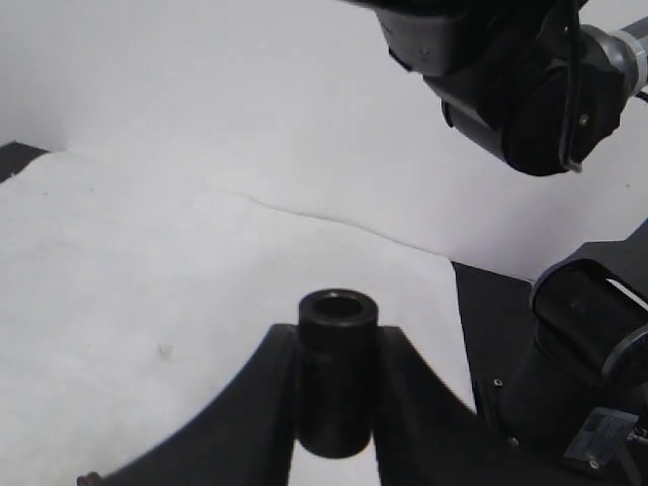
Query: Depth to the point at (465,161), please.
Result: about 25.2 in
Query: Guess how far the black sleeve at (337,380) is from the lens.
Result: about 4.0 in
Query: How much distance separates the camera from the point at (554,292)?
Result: about 16.2 in
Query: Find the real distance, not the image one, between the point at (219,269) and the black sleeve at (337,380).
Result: about 19.1 in
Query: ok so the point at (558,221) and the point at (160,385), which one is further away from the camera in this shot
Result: the point at (558,221)
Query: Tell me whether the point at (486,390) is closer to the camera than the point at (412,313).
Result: yes
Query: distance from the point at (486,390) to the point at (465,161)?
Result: about 11.2 in
